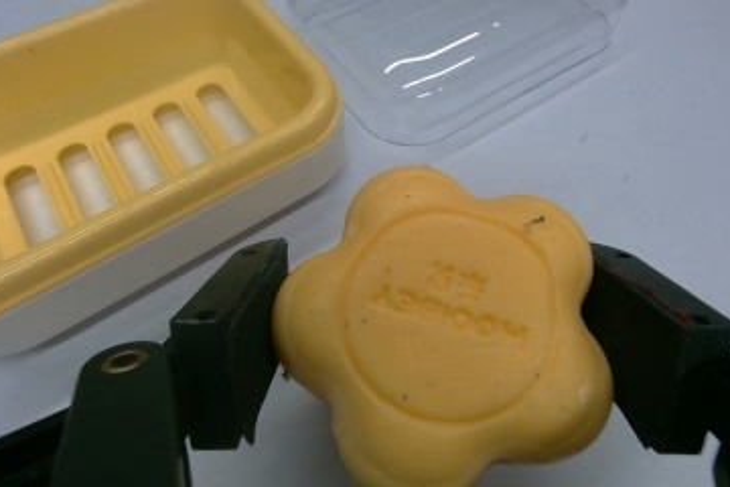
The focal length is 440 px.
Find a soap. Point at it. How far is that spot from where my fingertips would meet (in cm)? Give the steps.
Where the fingertips would meet: at (423, 273), depth: about 11.4 cm
Soap: at (441, 329), depth: about 6.9 cm
Forward = object depth - fingertip depth = 6.9 - 11.4 = -4.5 cm
Right of the fingertips: about -0.1 cm
Down from the fingertips: about 0.6 cm
Straight-line distance = sqrt(forward^2 + right^2 + down^2) = sqrt((-4.5)^2 + (-0.1)^2 + 0.6^2) = 4.5 cm
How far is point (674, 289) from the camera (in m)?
0.07
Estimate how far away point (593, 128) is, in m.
0.17
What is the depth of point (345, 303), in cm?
7.1
